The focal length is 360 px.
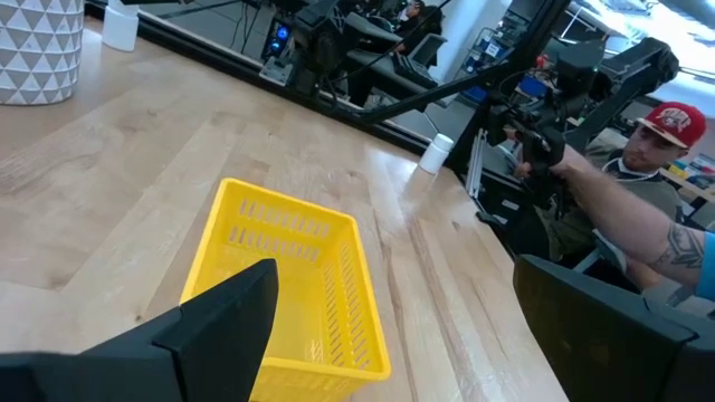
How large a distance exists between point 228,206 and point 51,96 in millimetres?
231

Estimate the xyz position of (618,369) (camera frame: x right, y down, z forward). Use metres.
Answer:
(0.050, 0.032, 0.069)

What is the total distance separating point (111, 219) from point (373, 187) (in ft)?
1.109

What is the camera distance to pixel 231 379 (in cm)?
7.7

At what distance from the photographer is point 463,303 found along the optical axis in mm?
388

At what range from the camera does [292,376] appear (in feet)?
0.616

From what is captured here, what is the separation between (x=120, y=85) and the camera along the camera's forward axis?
1.463 ft

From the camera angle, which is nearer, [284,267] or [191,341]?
[191,341]

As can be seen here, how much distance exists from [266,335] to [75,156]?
1.029 feet

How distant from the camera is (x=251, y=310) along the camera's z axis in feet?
0.283

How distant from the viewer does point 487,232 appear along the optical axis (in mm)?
587

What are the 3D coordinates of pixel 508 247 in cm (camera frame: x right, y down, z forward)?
(23.7, 6.8, 57.7)

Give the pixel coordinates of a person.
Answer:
[641,191]

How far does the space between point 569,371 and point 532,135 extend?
61.6 centimetres

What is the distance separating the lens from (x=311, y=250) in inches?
12.41

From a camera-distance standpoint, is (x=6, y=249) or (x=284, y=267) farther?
(x=284, y=267)

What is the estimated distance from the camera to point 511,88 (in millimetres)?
713

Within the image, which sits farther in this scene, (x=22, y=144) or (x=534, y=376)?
(x=534, y=376)
